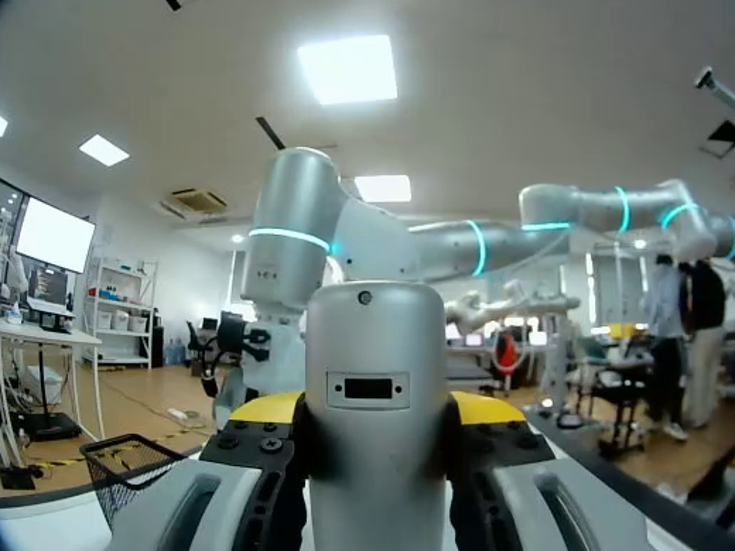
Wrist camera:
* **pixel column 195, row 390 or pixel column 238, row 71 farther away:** pixel column 195, row 390
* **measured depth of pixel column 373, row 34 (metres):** 1.39
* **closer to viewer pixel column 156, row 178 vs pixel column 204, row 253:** pixel column 156, row 178
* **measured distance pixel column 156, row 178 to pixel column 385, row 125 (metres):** 2.99
